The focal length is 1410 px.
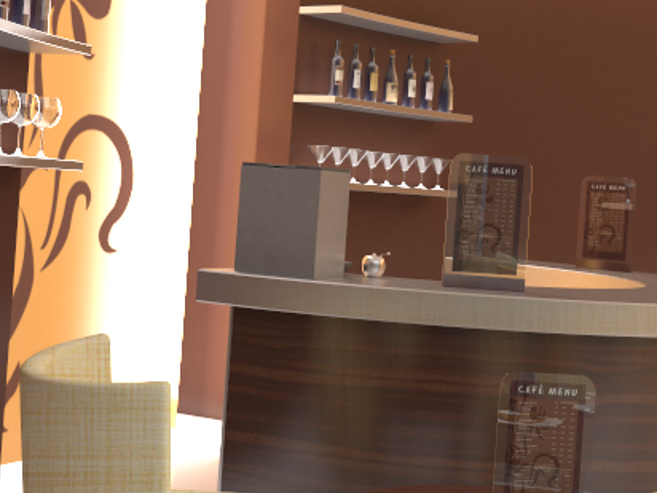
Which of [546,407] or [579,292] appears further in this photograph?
[579,292]

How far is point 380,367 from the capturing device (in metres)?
4.25

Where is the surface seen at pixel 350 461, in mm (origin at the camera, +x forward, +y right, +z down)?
(4268, 59, 637)

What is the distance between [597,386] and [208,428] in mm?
3857

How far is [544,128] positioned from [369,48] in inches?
63.5

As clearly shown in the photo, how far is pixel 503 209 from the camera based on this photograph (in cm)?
446

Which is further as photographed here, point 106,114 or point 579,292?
point 106,114

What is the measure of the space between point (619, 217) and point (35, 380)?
420 centimetres

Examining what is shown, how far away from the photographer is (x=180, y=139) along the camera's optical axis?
7608mm

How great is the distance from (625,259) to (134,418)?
424 cm

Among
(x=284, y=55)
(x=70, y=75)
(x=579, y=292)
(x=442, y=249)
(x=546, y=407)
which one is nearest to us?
(x=546, y=407)

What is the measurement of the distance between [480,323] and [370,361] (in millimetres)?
341

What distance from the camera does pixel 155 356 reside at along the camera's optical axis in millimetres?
7562

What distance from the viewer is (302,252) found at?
171 inches

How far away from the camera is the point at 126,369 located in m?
7.32

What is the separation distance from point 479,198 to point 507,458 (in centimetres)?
146

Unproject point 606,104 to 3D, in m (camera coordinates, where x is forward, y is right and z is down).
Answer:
(9.07, 1.73, -0.89)

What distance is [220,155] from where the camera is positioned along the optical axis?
8162 millimetres

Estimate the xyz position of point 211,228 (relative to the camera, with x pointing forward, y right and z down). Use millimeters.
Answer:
(8198, -681, -102)

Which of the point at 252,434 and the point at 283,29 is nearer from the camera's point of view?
the point at 252,434

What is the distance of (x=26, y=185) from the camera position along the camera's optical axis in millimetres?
6419

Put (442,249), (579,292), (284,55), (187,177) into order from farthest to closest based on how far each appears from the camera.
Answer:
(442,249) → (187,177) → (284,55) → (579,292)

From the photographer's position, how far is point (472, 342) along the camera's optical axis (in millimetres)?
4255
